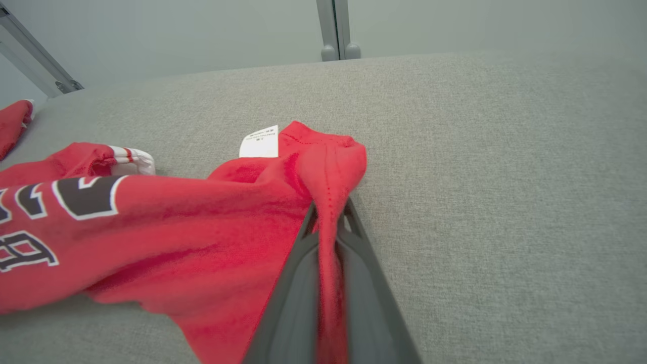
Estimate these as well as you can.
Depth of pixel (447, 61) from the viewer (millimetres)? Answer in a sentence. From where the picture was taken, pixel (447, 61) is about 321 millimetres away.
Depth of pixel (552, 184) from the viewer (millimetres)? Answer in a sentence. Measured from the camera, pixel (552, 184) is 188 millimetres away.
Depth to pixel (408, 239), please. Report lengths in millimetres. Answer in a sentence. The estimated depth of pixel (408, 239) from the camera is 178 millimetres.
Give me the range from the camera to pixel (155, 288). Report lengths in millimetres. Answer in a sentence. The camera is separated from pixel (155, 288) by 168 millimetres.
